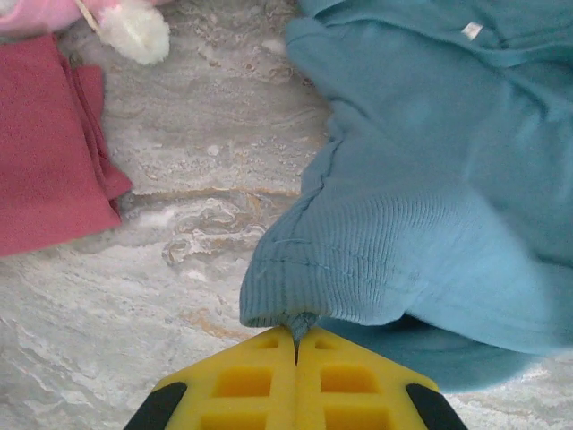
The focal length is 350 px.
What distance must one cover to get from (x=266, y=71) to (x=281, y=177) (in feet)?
0.332

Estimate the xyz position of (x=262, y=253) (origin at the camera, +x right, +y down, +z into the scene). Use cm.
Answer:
(-0.8, 1.1, 10.4)

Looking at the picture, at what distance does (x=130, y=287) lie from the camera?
324 mm

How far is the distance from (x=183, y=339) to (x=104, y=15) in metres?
0.284

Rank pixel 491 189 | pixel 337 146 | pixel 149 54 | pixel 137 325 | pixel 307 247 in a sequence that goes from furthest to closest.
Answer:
pixel 137 325 > pixel 149 54 > pixel 491 189 > pixel 337 146 > pixel 307 247

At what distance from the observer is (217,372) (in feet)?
0.224

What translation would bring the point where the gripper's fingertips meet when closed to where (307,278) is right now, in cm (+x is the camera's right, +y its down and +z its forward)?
(0.3, -1.8, 0.6)

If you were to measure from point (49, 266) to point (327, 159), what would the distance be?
0.284 meters

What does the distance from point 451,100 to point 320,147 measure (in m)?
0.114

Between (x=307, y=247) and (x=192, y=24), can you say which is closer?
(x=307, y=247)

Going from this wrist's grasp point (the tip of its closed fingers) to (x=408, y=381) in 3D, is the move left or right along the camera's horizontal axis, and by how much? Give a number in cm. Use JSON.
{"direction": "right", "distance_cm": 2.0}

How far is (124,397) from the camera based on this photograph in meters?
0.319

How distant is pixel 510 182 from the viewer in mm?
272

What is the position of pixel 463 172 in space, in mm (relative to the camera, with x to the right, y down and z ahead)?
(132, -33, 268)

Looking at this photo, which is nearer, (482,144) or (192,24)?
(482,144)

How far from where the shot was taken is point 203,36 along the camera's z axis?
0.331 m

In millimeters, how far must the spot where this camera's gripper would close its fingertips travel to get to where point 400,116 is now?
230

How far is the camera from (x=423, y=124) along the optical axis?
0.275m

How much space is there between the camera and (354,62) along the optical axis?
0.288m

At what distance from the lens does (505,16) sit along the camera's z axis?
301 millimetres

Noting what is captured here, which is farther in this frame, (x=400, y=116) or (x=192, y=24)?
(x=192, y=24)

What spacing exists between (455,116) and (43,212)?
339 millimetres

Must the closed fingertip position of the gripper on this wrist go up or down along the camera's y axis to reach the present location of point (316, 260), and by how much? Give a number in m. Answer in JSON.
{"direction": "up", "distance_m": 0.022}

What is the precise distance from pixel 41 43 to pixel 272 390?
35.7cm

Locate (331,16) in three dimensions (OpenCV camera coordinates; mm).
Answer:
(36, -174, 304)

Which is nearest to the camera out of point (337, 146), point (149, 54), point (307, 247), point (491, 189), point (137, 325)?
point (307, 247)

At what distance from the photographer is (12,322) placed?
32.9 cm
